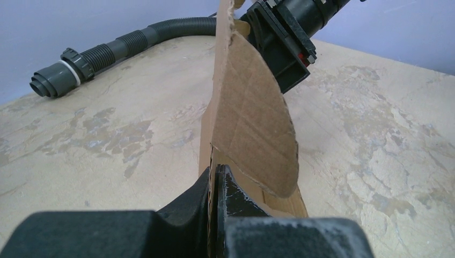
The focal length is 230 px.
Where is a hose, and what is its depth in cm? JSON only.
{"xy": [56, 80], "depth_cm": 42.4}
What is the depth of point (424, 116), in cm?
39.1
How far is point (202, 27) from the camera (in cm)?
63.3
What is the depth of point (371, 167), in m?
0.32
